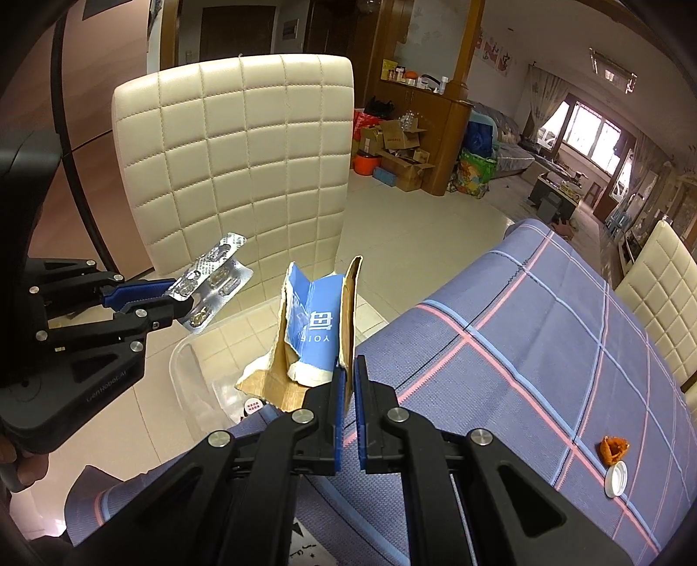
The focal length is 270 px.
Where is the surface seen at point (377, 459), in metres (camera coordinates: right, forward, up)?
(0.008, 0.065, -0.046)

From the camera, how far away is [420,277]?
142.3 centimetres

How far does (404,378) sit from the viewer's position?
0.19 m

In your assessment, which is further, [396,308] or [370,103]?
[370,103]

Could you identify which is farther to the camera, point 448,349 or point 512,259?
point 512,259

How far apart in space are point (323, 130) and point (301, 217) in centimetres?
17.3

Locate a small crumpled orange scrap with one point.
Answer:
(614, 448)

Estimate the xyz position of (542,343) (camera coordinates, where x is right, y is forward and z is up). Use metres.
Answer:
(0.202, 0.222, -0.050)

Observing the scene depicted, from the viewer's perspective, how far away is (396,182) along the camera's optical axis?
6.863ft

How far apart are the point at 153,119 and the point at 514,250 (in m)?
0.53

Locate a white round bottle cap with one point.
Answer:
(616, 479)

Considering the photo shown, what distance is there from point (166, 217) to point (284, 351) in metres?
0.33

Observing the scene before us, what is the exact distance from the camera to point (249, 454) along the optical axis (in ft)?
0.22

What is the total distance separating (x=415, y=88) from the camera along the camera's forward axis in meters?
1.67

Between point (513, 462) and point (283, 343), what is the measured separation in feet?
0.34

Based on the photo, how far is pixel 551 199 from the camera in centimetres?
222.6

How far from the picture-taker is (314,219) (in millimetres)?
513

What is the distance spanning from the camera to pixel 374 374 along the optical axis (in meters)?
0.19

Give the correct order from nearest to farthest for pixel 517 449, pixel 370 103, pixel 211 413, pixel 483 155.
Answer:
pixel 517 449
pixel 211 413
pixel 370 103
pixel 483 155
